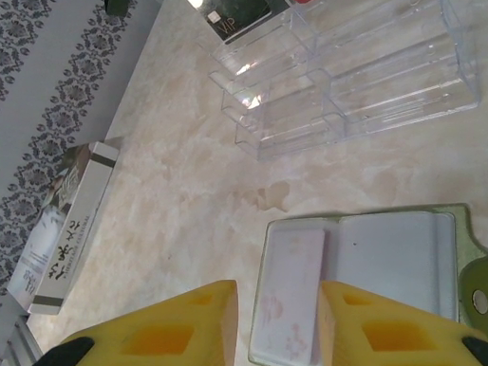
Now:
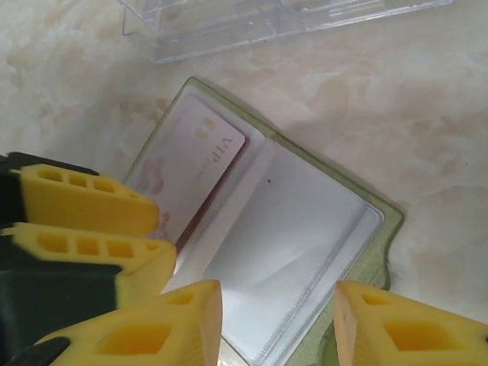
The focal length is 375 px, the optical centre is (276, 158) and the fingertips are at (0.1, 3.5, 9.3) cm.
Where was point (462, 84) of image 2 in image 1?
[487, 173]
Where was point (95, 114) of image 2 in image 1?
[216, 200]
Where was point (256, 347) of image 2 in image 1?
out of view
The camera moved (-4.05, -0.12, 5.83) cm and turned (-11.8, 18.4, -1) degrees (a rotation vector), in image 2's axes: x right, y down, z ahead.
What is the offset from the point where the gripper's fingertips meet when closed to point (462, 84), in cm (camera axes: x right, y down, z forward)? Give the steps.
Same point in image 1: (487, 173)
Lens distortion: small
With the camera's turn undone = (487, 173) rotated by (11.8, -18.4, 1) degrees = (350, 100)
Shift in x = 350 - 462 = -112 px
Pixels from centre = 350 - 276 = 74 px
Depth = (focal length * move right - pixels from centre * move ahead) / shift = (375 * (-4.05) - 74 * 5.83) / (-112) = (-1518.75 - 431.42) / (-112) = -1950.17 / (-112) = 17.4 cm
Right of the camera = (x - centre x) * depth / focal length = (462 - 276) * 17.4 / 375 = 8.6 cm
Down from the camera = (y - centre y) * depth / focal length = (84 - 158) * 17.4 / 375 = -3.4 cm
Offset = (right, down, depth) - fingertips = (8.6, -3.4, 17.4) - (0.1, 3.5, 9.3) = (8.5, -6.9, 8.1) cm
Would the fingertips close on that exact spot? no
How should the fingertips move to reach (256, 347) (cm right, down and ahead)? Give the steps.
Same point in image 1: out of view, so can't triangulate
Estimated depth ~ 18.1 cm
Right of the camera = (x - centre x) * depth / focal length = (256 - 276) * 18.1 / 375 = -1.0 cm
Down from the camera = (y - centre y) * depth / focal length = (347 - 158) * 18.1 / 375 = 9.1 cm
Offset = (right, down, depth) - fingertips = (-1.0, 9.1, 18.1) - (0.1, 3.5, 9.3) = (-1.1, 5.6, 8.8) cm
Would the fingertips close on that exact spot? no
